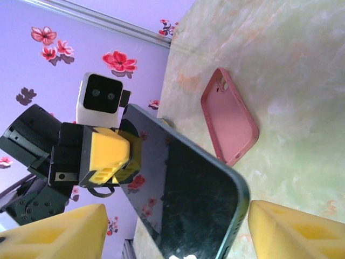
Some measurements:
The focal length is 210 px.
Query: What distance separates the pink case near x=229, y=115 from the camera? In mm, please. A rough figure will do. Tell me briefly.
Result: About 295 mm.
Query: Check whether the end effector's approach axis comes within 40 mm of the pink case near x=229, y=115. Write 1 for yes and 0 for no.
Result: 0
